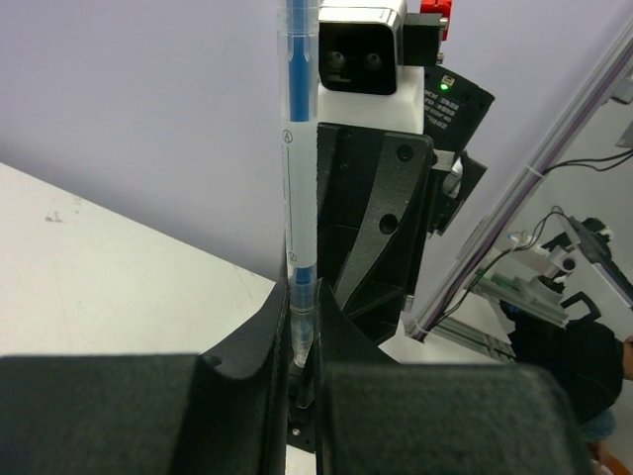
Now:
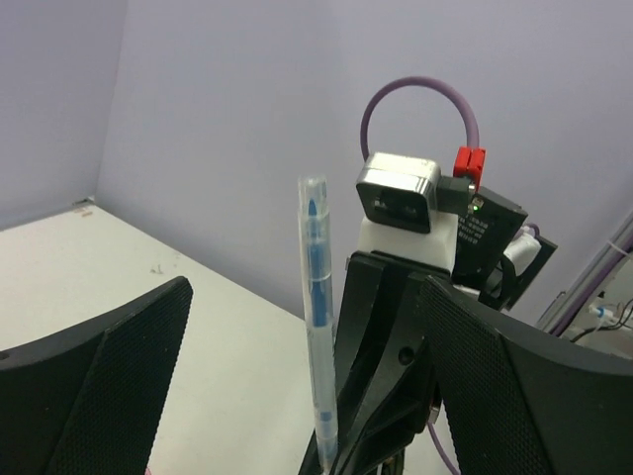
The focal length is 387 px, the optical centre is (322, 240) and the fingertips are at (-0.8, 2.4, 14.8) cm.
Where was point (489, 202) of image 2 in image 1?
[460, 79]
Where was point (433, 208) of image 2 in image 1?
[399, 59]
